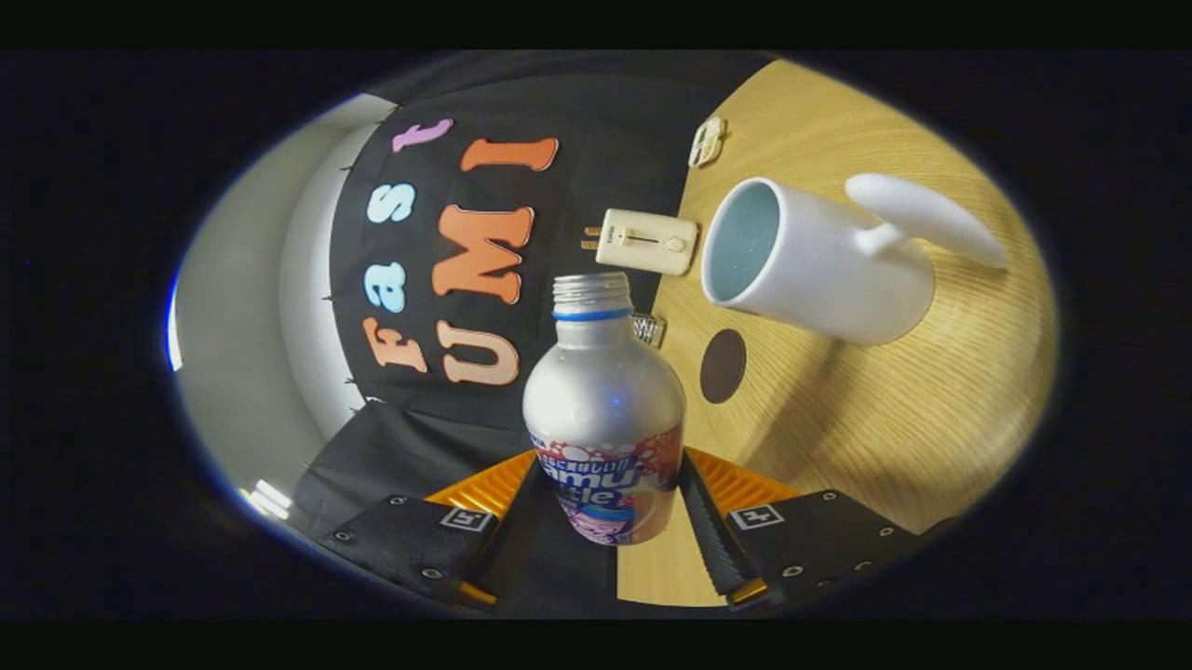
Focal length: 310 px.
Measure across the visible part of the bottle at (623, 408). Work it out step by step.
Real span: about 5.9 cm
Opposite edges: (522, 408), (684, 408)
Span in the image = 684 - 522 = 162 px
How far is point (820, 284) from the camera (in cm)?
8.4
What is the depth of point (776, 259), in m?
0.083
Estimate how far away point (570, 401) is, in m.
0.097
